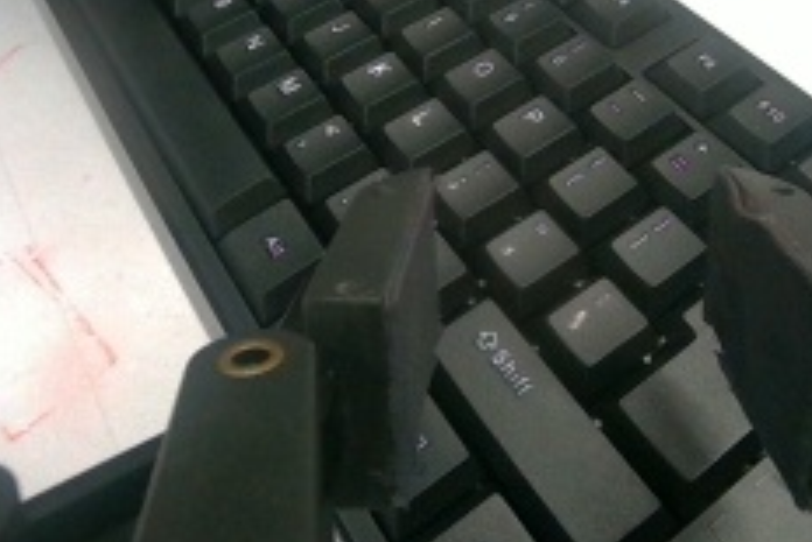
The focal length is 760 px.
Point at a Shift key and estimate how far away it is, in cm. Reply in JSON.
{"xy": [593, 512], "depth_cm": 11.4}
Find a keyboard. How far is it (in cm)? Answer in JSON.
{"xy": [344, 19], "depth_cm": 18.4}
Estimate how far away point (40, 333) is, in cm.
15.7
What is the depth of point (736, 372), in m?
0.094
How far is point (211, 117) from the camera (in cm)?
16.8
